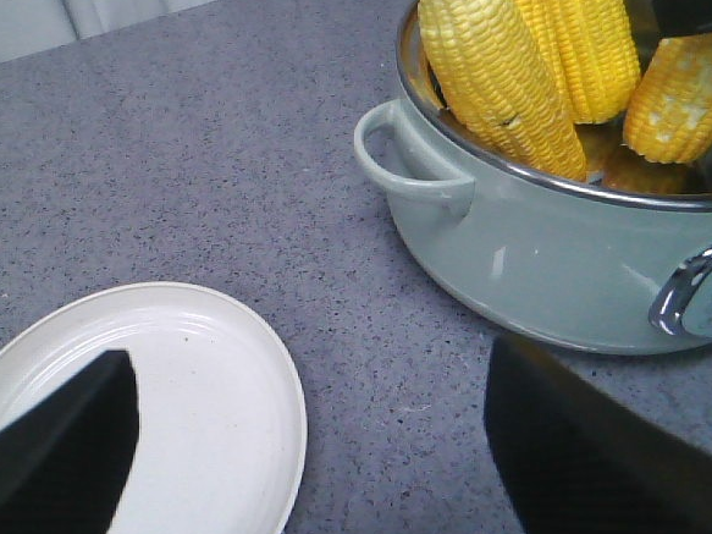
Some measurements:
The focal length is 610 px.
- the corn at 497,82 left or right of hand: Right.
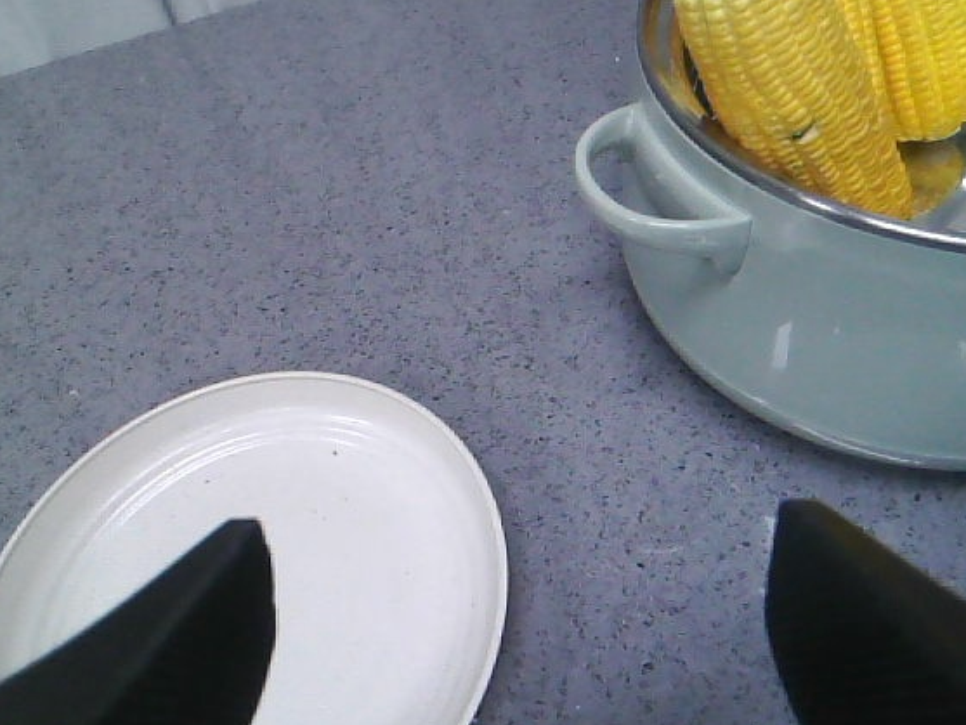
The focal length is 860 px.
- the white plate left or right of hand: Left.
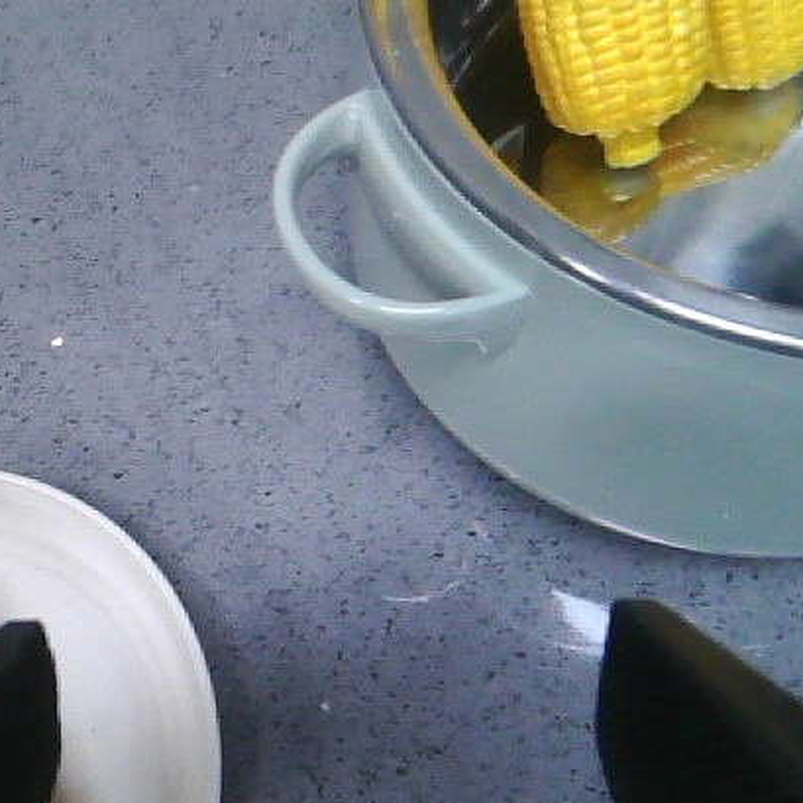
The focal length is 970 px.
- the white plate left or right of hand: Left.
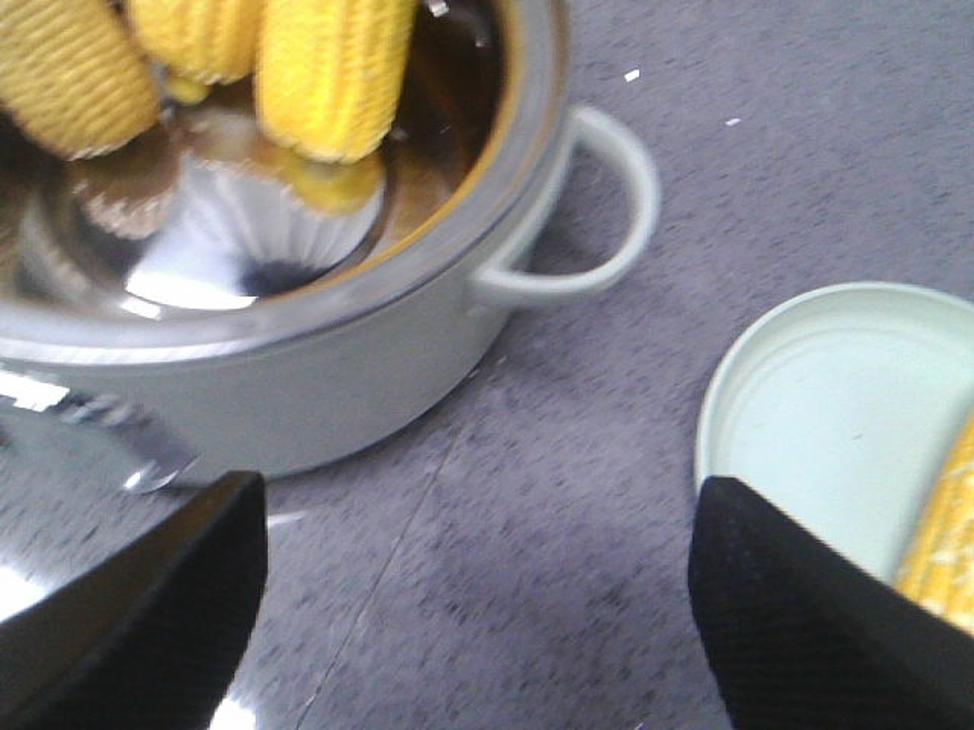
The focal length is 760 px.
- the cooking pot left or right of hand: Left.
